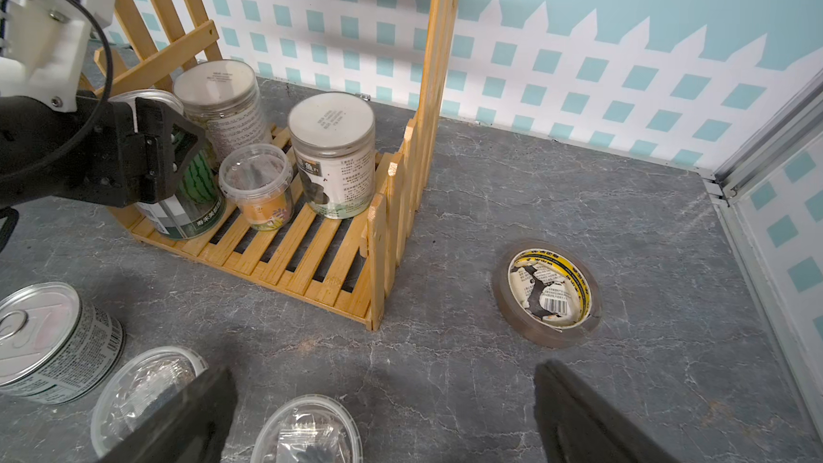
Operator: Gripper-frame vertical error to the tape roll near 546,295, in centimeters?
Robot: Down: 12.7 centimeters
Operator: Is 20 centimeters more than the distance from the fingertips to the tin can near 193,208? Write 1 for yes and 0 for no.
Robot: 0
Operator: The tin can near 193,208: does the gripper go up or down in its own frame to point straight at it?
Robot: Down
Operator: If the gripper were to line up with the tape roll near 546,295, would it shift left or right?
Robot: Right
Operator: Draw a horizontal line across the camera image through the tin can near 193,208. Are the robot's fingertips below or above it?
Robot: Below
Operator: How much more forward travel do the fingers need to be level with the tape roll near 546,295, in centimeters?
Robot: 18.8 centimeters
